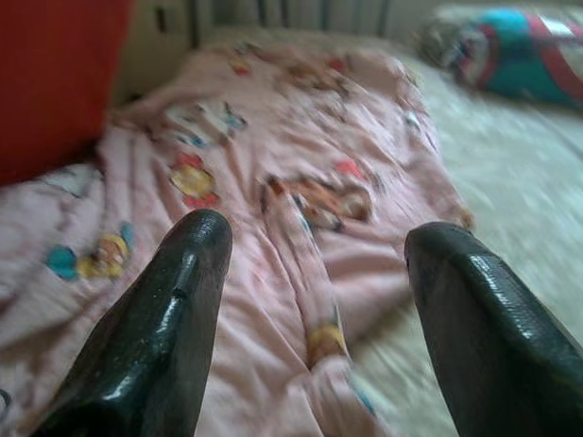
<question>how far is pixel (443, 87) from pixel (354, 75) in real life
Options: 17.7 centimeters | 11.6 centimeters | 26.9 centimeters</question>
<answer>26.9 centimeters</answer>
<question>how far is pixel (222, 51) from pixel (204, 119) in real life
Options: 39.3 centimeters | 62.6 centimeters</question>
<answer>39.3 centimeters</answer>
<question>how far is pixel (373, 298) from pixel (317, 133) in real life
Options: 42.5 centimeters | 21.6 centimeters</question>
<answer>42.5 centimeters</answer>
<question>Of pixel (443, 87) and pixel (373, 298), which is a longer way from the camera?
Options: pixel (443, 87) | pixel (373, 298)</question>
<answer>pixel (443, 87)</answer>
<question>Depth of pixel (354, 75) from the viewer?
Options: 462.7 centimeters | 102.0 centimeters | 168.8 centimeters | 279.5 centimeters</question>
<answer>102.0 centimeters</answer>
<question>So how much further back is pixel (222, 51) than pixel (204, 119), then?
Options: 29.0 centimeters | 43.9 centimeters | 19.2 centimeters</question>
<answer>29.0 centimeters</answer>
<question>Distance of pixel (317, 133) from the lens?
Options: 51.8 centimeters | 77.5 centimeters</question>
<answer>77.5 centimeters</answer>
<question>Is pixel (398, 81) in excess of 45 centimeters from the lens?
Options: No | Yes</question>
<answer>Yes</answer>
